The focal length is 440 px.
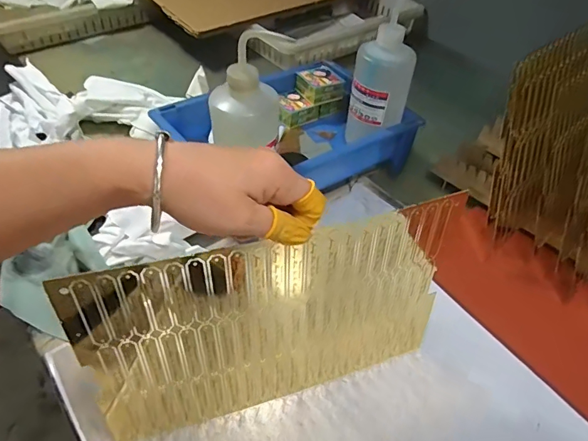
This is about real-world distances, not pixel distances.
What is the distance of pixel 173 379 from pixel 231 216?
0.169 metres

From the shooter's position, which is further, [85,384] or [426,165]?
[426,165]

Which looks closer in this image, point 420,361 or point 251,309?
point 251,309

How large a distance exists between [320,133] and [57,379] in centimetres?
45.9

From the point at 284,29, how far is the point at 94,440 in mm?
884

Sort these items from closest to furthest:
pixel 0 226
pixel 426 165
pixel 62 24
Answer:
pixel 0 226, pixel 426 165, pixel 62 24

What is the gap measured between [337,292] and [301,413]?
133 mm

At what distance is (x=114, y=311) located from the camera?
10.97 inches

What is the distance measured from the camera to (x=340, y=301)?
13.82 inches

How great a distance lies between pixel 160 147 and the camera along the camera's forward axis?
9.53 inches

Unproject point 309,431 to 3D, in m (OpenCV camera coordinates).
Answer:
(0.013, 0.185, 0.386)

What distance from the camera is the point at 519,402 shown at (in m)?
0.413

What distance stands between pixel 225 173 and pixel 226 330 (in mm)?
132

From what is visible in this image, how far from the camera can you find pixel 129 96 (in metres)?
0.706

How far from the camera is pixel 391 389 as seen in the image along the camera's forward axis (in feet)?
1.369

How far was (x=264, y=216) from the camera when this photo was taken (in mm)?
255

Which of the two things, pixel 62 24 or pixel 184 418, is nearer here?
pixel 184 418

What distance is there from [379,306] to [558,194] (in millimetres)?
281

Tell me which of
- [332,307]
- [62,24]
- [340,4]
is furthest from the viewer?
[340,4]

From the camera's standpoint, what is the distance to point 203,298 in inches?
11.63

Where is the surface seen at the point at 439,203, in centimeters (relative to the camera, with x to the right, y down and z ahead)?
(10.8, -1.2, 32.8)

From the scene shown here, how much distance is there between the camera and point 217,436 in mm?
381

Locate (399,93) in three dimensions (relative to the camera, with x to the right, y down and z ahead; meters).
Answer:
(0.135, -0.164, 0.565)
